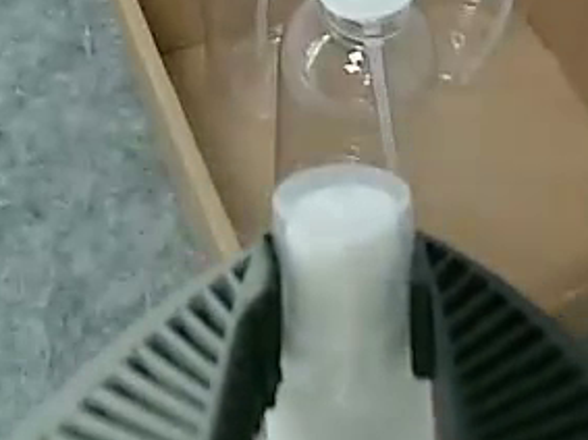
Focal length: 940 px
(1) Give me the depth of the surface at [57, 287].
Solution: 36.2 cm
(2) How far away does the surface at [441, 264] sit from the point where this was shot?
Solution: 12.4 cm
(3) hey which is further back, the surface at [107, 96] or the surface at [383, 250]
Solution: the surface at [107, 96]
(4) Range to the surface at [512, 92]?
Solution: 40.4 cm
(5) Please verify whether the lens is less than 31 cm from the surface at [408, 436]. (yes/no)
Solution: yes
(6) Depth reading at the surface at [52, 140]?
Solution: 39.2 cm
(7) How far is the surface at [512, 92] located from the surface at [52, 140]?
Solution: 19.4 cm
